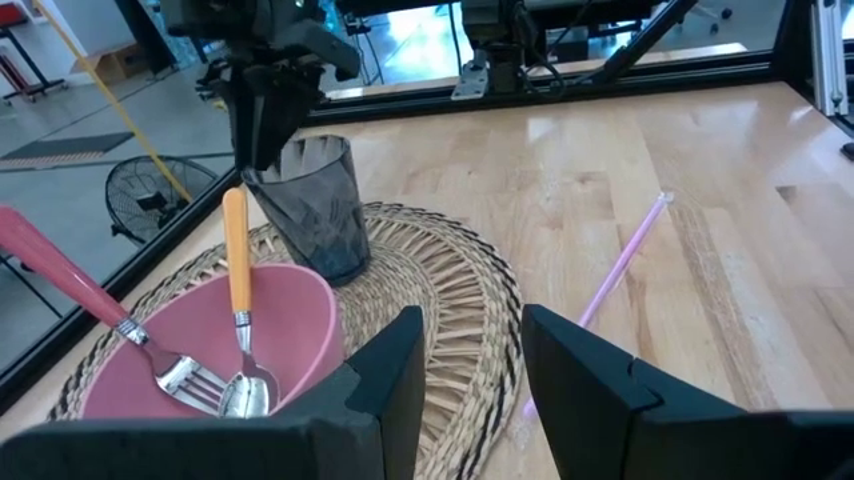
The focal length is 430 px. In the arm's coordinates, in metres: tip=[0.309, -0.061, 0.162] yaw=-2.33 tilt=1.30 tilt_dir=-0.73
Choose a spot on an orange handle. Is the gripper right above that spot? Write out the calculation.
Orange handle: at (239, 267)
Spot straight below the gripper: below the image
Gap right in the image: about -0.156 m
Gap up in the image: about 0.158 m
Image right, in the arm's axes = (cos(yaw), sin(yaw)) = (cos(-2.33), sin(-2.33)) = (-0.688, -0.725)
Image up, in the arm's axes = (-sin(yaw), cos(yaw)) = (0.725, -0.688)
Move = gap right * image right + gap up * image up = -0.156 * (-0.688, -0.725) + 0.158 * (0.725, -0.688) = (0.222, 0.004) m
Target = tip + move = (0.309, -0.061) + (0.222, 0.004) = (0.531, -0.057) m
Length of the move = sqrt(0.222^2 + 0.004^2) = 0.222 m
Lined up (within 0.02 m)? 0.222 >= 0.02, so no
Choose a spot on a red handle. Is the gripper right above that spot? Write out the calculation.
Red handle: at (67, 272)
Spot straight below the gripper: below the image
Gap right in the image: about -0.241 m
Gap up in the image: about 0.125 m
Image right, in the arm's axes = (cos(yaw), sin(yaw)) = (cos(-2.33), sin(-2.33)) = (-0.688, -0.725)
Image up, in the arm's axes = (-sin(yaw), cos(yaw)) = (0.725, -0.688)
Move = gap right * image right + gap up * image up = -0.241 * (-0.688, -0.725) + 0.125 * (0.725, -0.688) = (0.256, 0.089) m
Target = tip + move = (0.309, -0.061) + (0.256, 0.089) = (0.565, 0.028) m
Length of the move = sqrt(0.256^2 + 0.089^2) = 0.271 m
Lined up (within 0.02 m)? 0.271 >= 0.02, so no
